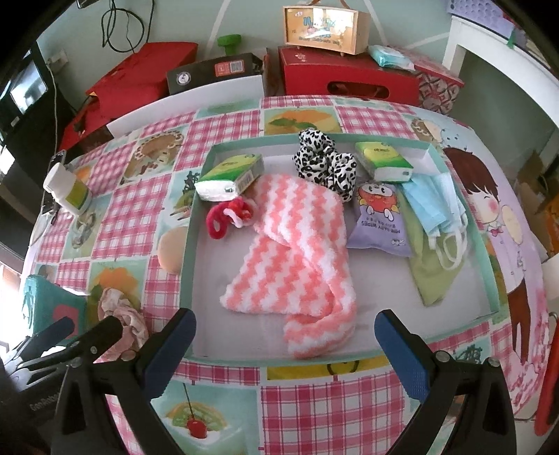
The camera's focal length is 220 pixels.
The estimated depth of the green cloth near (x=433, y=276) from the camera is 164 millimetres.
Measured from the camera, the pink-and-white zigzag towel near (x=297, y=265) is 181 millimetres away.
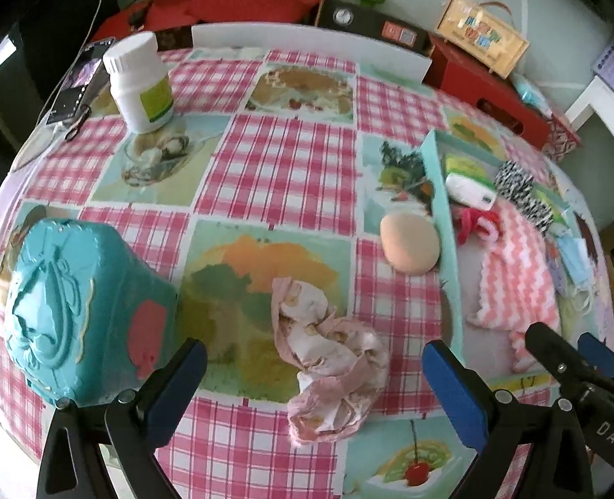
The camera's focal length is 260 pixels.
The estimated depth of the crumpled pale pink cloth near (x=328, y=358) from the camera is 120 millimetres.
Measured from the camera, the beige round sponge near (x=408, y=248) is 175 millimetres away.
